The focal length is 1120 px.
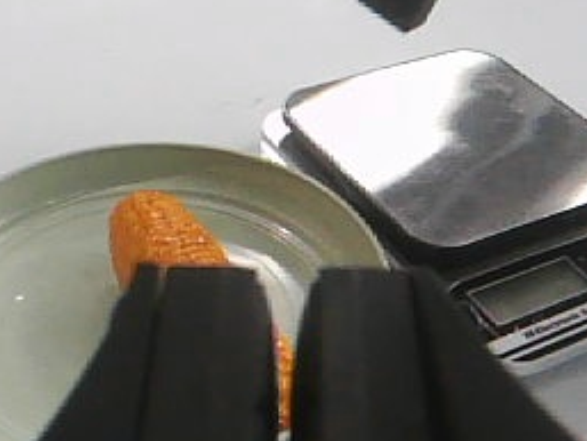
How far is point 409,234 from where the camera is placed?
48.2cm

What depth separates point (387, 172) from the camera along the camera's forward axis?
1.688 feet

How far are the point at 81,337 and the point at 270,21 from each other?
31.3cm

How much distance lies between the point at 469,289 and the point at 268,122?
147mm

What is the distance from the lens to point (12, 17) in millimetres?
700

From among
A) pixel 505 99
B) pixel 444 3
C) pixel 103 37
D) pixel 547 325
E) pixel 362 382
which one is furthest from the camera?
pixel 444 3

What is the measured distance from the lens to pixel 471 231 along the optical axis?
48.5 cm

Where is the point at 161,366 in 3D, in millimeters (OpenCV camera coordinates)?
(-11, 12, 96)

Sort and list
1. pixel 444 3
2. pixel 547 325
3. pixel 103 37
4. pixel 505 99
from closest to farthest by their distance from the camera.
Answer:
1. pixel 547 325
2. pixel 505 99
3. pixel 103 37
4. pixel 444 3

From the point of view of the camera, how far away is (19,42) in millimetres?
676

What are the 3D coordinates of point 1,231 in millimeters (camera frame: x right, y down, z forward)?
(-129, 5, 500)

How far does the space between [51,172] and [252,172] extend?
9.4 cm

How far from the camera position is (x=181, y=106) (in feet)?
2.048

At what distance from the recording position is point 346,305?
4.27 inches

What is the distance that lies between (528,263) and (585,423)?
71 millimetres

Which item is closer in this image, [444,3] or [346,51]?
[346,51]

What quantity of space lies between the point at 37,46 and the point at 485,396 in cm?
61.8

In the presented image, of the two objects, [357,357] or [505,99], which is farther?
[505,99]

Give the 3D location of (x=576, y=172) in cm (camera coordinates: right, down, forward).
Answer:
(13.2, -2.3, 52.5)

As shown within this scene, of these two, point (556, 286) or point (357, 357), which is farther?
point (556, 286)

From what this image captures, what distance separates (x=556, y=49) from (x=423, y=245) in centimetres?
27.5

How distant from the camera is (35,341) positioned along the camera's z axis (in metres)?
0.457

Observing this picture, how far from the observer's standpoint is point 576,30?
0.722 meters
